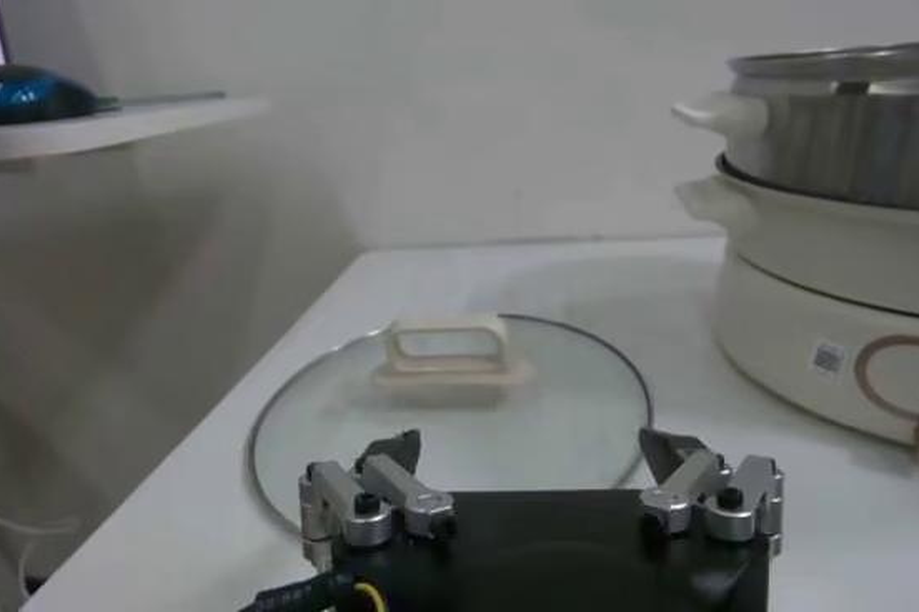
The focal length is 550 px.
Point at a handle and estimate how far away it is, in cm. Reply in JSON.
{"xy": [733, 115], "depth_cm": 33.9}
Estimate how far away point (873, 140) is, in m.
0.273
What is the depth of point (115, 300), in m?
0.782
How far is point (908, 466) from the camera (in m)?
0.313
